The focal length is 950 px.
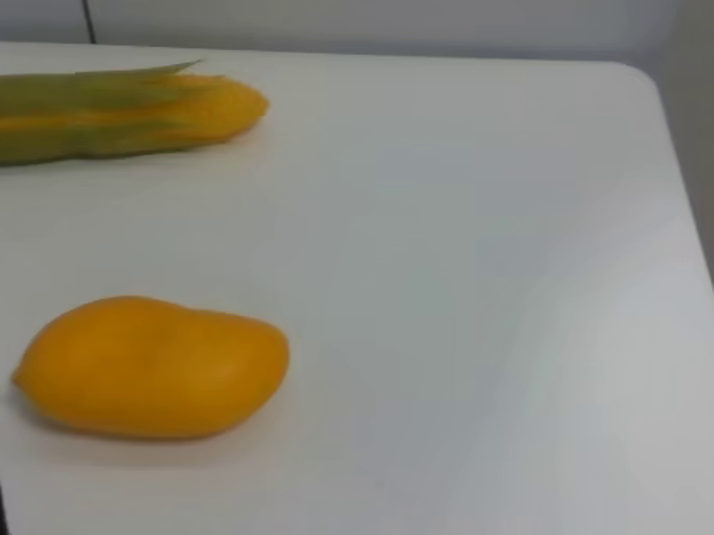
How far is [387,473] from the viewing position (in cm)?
43.1

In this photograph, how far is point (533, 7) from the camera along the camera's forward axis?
0.643 m

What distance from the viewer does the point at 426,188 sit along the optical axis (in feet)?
1.851

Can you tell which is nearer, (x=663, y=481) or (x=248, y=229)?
(x=663, y=481)

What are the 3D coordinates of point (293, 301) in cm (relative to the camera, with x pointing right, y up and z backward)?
(-3.3, -1.8, -50.1)

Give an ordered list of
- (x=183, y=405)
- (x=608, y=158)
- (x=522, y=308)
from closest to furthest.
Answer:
(x=183, y=405)
(x=522, y=308)
(x=608, y=158)

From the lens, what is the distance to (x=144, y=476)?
42.9cm

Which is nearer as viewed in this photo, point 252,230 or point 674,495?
point 674,495

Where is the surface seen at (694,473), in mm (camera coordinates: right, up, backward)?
(154, -94, -432)

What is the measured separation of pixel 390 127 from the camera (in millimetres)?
604

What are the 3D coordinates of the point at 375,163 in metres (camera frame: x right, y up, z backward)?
(0.011, 0.063, -0.579)

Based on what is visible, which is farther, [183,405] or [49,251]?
[49,251]

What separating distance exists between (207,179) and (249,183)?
0.025 m

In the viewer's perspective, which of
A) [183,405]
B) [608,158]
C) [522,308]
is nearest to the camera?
[183,405]

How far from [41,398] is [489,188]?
280mm

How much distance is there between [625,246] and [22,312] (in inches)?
12.79

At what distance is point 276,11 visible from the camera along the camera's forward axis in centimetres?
64.2

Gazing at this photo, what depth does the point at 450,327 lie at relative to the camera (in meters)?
0.491

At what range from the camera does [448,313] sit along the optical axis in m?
0.496

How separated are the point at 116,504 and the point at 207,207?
0.192 m

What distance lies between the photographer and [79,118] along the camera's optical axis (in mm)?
547

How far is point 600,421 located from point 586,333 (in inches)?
2.12

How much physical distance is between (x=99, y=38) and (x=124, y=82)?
0.122 m
